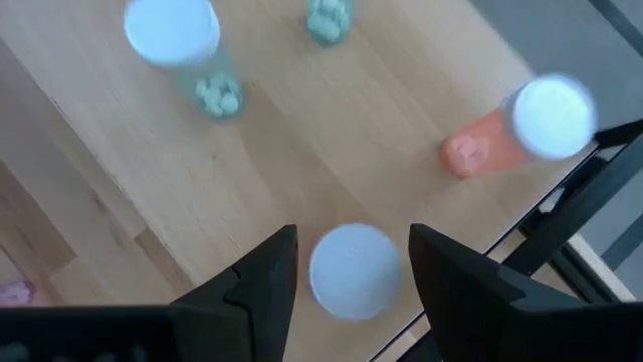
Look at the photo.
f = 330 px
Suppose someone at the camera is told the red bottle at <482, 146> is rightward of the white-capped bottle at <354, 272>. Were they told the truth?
Yes.

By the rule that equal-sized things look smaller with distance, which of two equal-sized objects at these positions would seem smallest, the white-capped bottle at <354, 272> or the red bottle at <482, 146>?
The red bottle.

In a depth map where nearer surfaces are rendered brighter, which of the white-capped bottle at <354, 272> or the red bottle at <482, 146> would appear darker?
The red bottle.

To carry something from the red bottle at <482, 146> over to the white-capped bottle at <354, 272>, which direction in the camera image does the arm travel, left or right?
Left.

